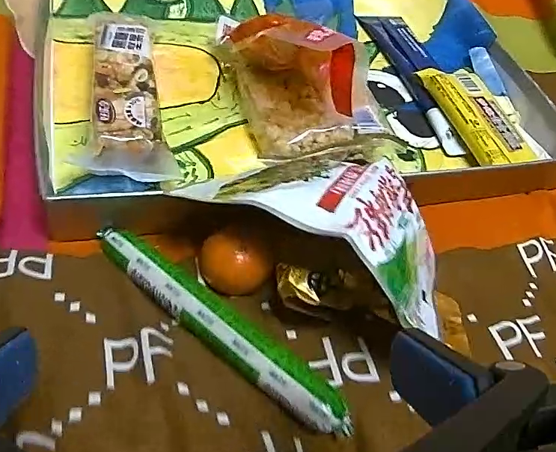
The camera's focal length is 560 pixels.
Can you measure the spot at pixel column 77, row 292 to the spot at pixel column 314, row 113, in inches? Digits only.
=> 6.7
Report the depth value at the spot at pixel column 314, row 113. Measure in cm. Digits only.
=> 31.5
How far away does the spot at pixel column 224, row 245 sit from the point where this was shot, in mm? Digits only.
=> 247
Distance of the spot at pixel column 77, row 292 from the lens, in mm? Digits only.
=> 221
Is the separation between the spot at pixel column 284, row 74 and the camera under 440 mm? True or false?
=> true
